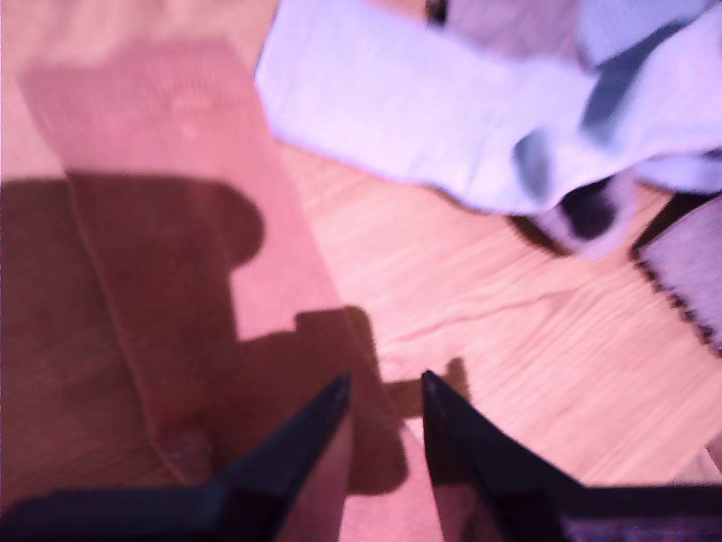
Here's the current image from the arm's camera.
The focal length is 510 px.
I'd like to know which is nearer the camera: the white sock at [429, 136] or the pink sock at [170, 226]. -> pink sock
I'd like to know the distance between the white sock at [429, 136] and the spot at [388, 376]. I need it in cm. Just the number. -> 9.9
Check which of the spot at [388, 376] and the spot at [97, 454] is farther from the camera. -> spot at [388, 376]
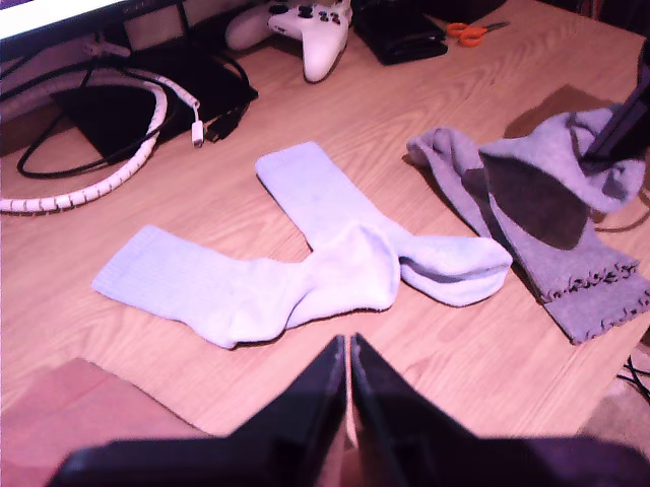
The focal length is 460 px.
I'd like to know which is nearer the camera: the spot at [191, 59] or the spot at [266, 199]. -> spot at [266, 199]
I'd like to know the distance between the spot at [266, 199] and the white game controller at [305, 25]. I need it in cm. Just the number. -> 24.5
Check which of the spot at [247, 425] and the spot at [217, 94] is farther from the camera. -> spot at [217, 94]
